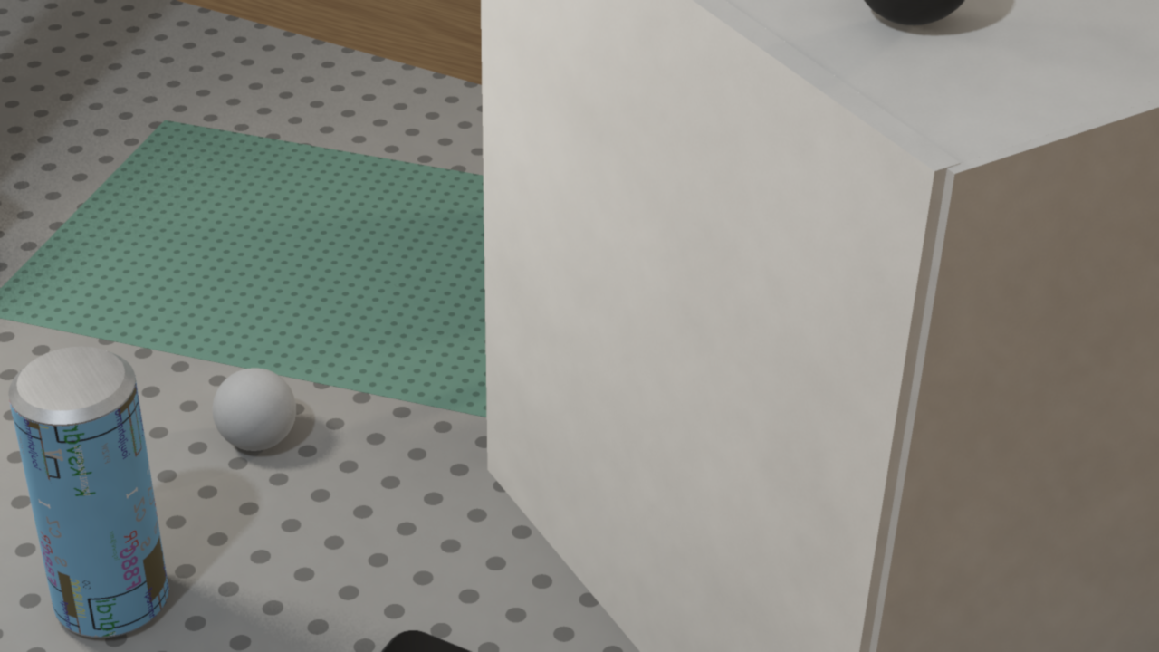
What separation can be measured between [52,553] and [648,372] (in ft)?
0.924

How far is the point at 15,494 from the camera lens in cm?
91.7

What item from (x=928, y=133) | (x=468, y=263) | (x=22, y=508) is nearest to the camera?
(x=928, y=133)

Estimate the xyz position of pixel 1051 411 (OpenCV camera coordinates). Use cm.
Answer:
(16.7, 3.0, 64.1)

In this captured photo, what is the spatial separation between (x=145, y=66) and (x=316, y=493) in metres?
0.483

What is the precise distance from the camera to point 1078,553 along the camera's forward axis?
0.704m

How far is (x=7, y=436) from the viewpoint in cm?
95.4

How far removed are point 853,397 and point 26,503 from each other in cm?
47.7

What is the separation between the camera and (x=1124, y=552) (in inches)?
28.47

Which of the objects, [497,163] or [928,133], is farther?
[497,163]

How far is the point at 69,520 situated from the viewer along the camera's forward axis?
0.790 meters

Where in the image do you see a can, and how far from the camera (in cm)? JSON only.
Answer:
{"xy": [90, 489], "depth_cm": 78.1}

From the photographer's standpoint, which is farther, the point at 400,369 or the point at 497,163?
the point at 400,369

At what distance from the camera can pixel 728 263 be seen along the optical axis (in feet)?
2.183

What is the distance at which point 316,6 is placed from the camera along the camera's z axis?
344.5 cm

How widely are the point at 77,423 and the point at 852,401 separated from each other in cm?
33.4

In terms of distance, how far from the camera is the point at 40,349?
1015 millimetres

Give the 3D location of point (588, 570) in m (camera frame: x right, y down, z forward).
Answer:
(0.004, 0.116, 0.862)
